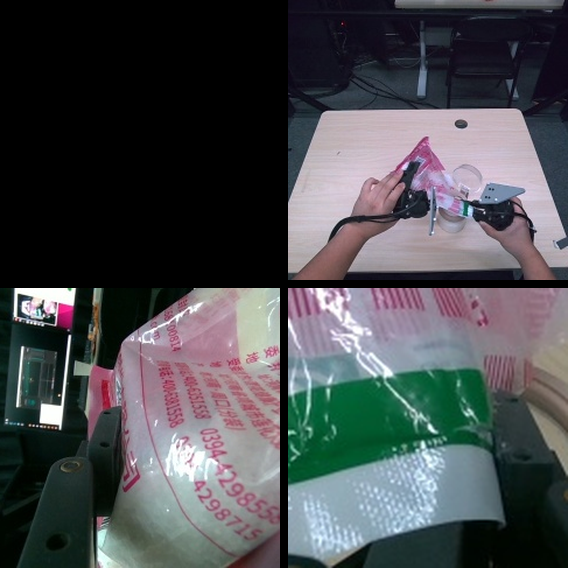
* **spatial distance the bag located at [341, 397] to the spot at [552, 416]:** 90 millimeters.
* **the spot at [358, 316] depth from viewpoint:** 77 millimeters.
* **the spot at [501, 510] distance from lens:** 81 millimeters.
